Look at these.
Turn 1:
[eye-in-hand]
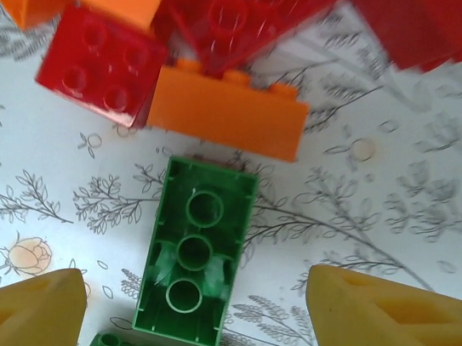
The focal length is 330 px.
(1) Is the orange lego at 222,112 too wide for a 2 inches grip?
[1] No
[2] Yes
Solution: [1] No
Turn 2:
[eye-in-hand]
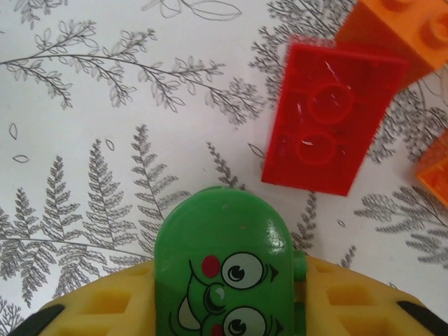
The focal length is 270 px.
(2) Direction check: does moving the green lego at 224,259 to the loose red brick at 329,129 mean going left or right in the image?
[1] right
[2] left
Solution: [1] right
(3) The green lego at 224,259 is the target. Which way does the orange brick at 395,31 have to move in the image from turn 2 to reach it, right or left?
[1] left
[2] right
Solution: [1] left
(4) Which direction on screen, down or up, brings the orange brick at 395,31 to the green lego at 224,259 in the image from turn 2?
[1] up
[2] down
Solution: [2] down
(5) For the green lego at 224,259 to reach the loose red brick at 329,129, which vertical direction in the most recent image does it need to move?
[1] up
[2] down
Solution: [1] up
